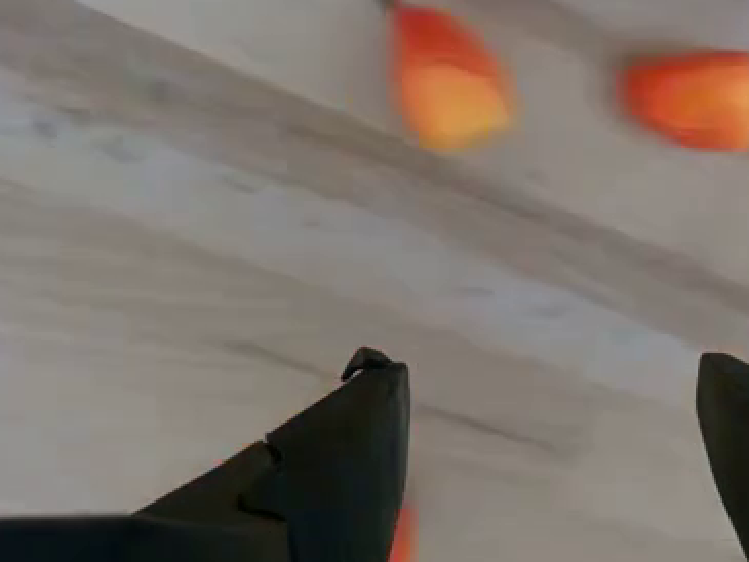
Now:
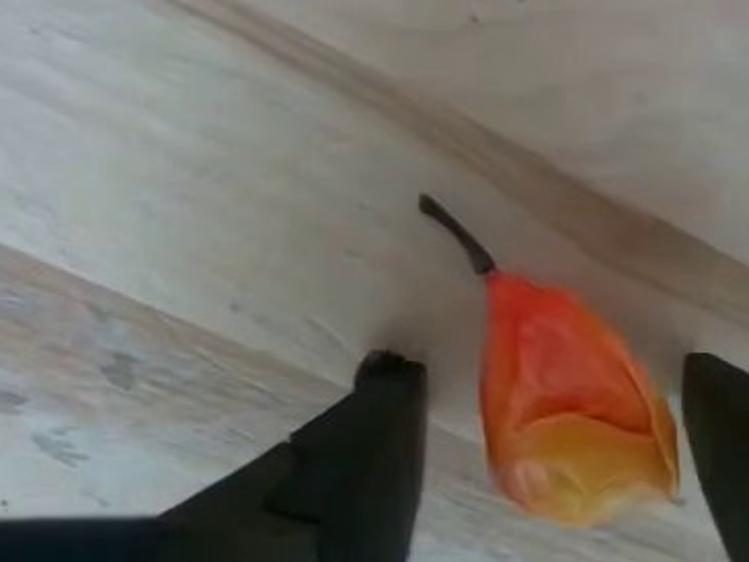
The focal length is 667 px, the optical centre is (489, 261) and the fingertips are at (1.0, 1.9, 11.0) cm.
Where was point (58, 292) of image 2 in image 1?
[115, 37]
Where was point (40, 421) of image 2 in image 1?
[104, 132]
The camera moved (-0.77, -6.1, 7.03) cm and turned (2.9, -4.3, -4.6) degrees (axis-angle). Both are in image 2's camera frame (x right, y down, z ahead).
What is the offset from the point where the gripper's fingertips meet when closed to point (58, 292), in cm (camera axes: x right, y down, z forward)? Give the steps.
Match in image 1: (115, 37)
Lens distortion: small
Without the rotation = (115, 37) rotated by (-2.9, 4.3, 4.6) degrees = (200, 56)
Disparity in y = 56 - 292 = -236 px
Pixels from centre = 56 - 261 = -205 px
Depth = (focal length × move down - pixels from centre × move ahead) / disparity = (667 × (-6.1) - (-205) × 7.03) / (-236) = (-4068.7 - (-1441.15)) / (-236) = -2627.55 / (-236) = 11.1 cm
Right of the camera = (x - centre x) × depth / focal length = (58 - 489) × 11.1 / 667 = -7.2 cm
Down from the camera = (y - centre y) × depth / focal length = (292 - 261) × 11.1 / 667 = 0.5 cm
Offset = (right, down, depth) - fingertips = (-7.2, 0.5, 11.1) - (1.0, 1.9, 11.0) = (-8.2, -1.4, 0.1) cm
Would closing now pinch that exact spot? no
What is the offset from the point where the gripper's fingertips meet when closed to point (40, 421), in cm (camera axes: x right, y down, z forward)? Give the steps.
Match in image 1: (104, 132)
Lens distortion: small
Without the rotation = (104, 132) rotated by (-2.9, 4.3, 4.6) degrees = (181, 144)
Disparity in y = 144 - 421 = -277 px
Pixels from centre = 144 - 261 = -117 px
Depth = (focal length × move down - pixels from centre × move ahead) / disparity = (667 × (-6.1) - (-117) × 7.03) / (-277) = (-4068.7 - (-822.51)) / (-277) = -3246.19 / (-277) = 11.7 cm
Right of the camera = (x - centre x) × depth / focal length = (40 - 489) × 11.7 / 667 = -7.9 cm
Down from the camera = (y - centre y) × depth / focal length = (421 - 261) × 11.7 / 667 = 2.8 cm
Offset = (right, down, depth) - fingertips = (-7.9, 2.8, 11.7) - (1.0, 1.9, 11.0) = (-8.9, 0.9, 0.7) cm
Would closing now pinch that exact spot? no
